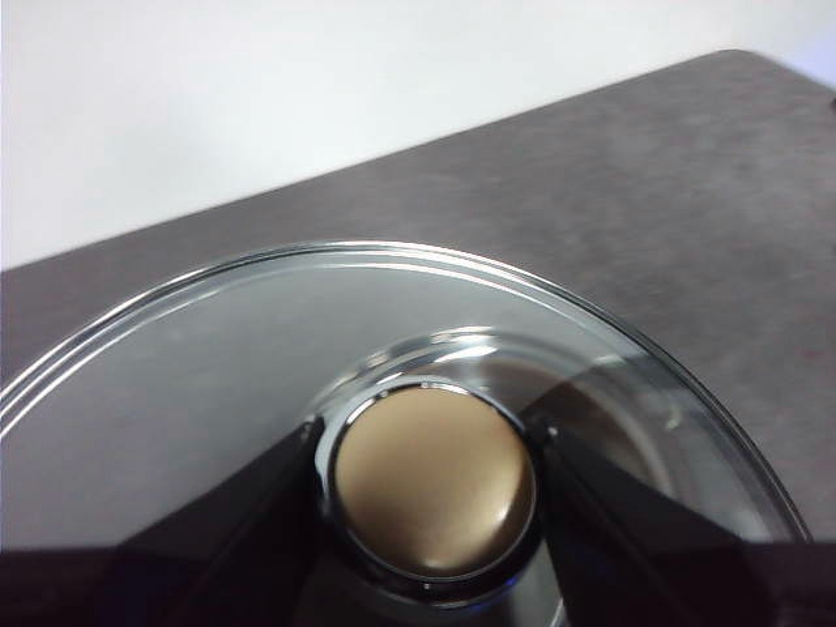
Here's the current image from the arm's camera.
If you counted objects on each side of the photo's vertical midline, which side's count, left or right, would leave out the lid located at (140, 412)? Right.
In an unaltered print of this photo, which half, left or right, should you tell a friend to check for the lid? Left.
